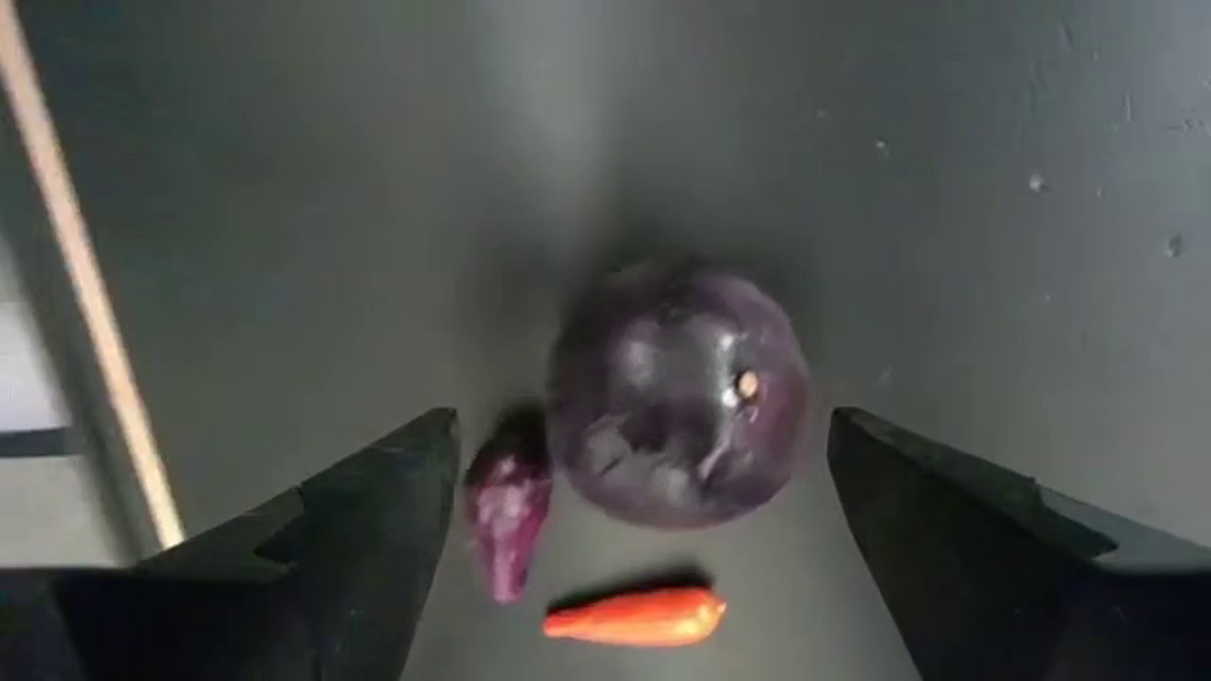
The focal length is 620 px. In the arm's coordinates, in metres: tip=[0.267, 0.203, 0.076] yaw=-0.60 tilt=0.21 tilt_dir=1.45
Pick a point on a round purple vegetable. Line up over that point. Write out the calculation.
Round purple vegetable: at (680, 394)
Spot straight below the gripper: (661, 402)
Gap right in the picture ≈ 0.004 m
Gap up in the picture ≈ 0.001 m
Picture right, in the arm's axes = (cos(yaw), sin(yaw)) = (cos(-0.60), sin(-0.60)) = (0.825, -0.565)
Picture up, in the arm's axes = (-sin(yaw), cos(yaw)) = (0.565, 0.825)
Move = gap right × picture right + gap up × picture up = 0.004 × (0.825, -0.565) + 0.001 × (0.565, 0.825) = (0.004, -0.001) m
New position = tip + move = (0.267, 0.203) + (0.004, -0.001) = (0.271, 0.202) m
Length of the move = √(0.004² + (-0.001)²) = 0.004 m
Lined up already (within 0.02 m)? 0.004 < 0.02, so yes
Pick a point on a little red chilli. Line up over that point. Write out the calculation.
Little red chilli: at (636, 615)
Spot straight below the gripper: (661, 402)
Gap right in the picture ≈ -0.006 m
Gap up in the picture ≈ -0.082 m
Picture right, in the arm's axes = (cos(yaw), sin(yaw)) = (cos(-0.60), sin(-0.60)) = (0.825, -0.565)
Picture up, in the arm's axes = (-sin(yaw), cos(yaw)) = (0.565, 0.825)
Move = gap right × picture right + gap up × picture up = -0.006 × (0.825, -0.565) + (-0.082) × (0.565, 0.825) = (-0.051, -0.064) m
New position = tip + move = (0.267, 0.203) + (-0.051, -0.064) = (0.216, 0.139) m
Length of the move = √((-0.051)² + (-0.064)²) = 0.082 m
Lined up already (within 0.02 m)? 0.082 ≥ 0.02, so no
